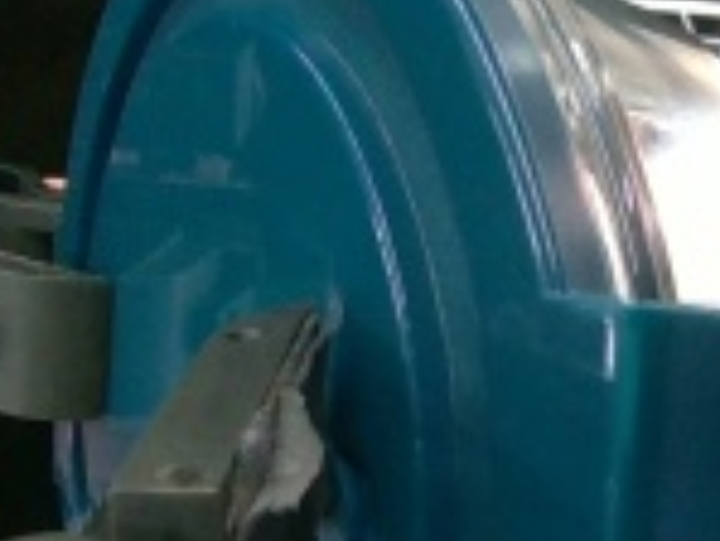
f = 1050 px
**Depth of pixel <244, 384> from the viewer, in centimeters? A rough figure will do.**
8 cm

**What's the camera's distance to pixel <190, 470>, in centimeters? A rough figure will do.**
7 cm

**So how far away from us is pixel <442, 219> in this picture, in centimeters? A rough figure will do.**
9 cm

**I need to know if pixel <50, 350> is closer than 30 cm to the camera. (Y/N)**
Y

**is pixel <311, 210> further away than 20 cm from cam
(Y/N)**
N

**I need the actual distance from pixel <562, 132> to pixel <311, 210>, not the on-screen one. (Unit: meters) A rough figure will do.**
0.03 m

